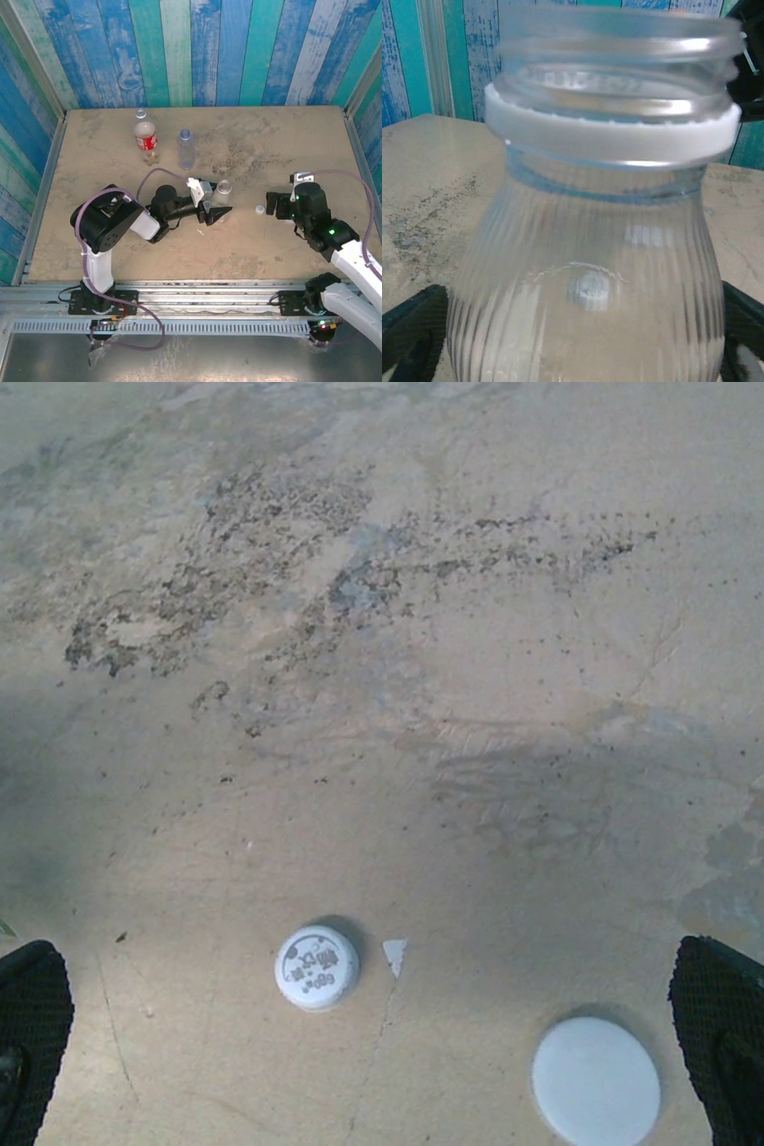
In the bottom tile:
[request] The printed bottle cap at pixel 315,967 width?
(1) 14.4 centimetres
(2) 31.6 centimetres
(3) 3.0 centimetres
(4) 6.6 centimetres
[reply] 3
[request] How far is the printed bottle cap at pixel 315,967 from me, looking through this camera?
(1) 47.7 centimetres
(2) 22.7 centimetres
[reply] 2
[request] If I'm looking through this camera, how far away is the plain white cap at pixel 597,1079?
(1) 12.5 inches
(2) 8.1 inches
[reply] 2
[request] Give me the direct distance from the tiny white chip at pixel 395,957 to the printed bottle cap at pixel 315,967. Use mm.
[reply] 31 millimetres
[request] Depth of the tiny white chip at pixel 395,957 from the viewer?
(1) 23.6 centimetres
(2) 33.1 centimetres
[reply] 1
